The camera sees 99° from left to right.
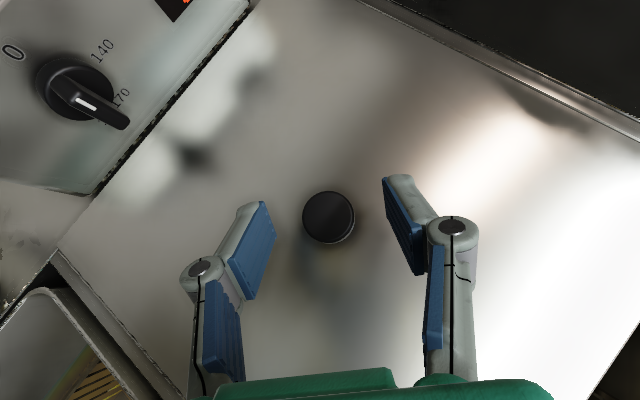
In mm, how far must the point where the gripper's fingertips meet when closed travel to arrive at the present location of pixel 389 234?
52

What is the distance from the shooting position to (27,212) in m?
0.216

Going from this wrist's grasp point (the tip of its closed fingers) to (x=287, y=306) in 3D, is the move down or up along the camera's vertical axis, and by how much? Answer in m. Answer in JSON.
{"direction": "down", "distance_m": 0.054}

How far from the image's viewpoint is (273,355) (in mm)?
158

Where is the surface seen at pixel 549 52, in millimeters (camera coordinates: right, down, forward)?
(200, -128, 239)

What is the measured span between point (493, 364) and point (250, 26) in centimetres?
26.5

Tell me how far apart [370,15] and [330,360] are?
224 mm

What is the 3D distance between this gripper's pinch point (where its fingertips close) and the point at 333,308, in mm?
62

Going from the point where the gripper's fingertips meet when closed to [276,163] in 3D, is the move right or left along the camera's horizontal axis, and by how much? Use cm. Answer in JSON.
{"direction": "left", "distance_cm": 3.2}

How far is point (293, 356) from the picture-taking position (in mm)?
156

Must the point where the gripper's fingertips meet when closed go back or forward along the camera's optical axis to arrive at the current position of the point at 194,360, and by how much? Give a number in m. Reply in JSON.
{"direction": "back", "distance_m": 0.060}

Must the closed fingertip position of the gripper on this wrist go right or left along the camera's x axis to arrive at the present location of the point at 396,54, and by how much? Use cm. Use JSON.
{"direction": "right", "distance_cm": 4.8}

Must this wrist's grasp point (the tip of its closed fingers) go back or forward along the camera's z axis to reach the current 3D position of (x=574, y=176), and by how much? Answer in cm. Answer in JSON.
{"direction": "forward", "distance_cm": 2.4}

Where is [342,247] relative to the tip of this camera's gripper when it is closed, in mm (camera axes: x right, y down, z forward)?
(11, 19, 37)

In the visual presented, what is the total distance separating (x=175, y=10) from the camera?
171 millimetres

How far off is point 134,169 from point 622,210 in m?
0.299

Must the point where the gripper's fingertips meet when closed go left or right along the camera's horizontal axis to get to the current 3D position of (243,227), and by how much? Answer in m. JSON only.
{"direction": "left", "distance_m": 0.035}

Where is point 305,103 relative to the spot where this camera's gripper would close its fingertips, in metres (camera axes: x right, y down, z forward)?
(-0.013, -0.075, 0.060)

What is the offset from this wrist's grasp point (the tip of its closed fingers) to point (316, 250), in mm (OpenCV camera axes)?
(-5, 21, 39)

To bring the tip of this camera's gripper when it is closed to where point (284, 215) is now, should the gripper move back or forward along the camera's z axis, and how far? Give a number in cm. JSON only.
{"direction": "forward", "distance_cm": 4.7}
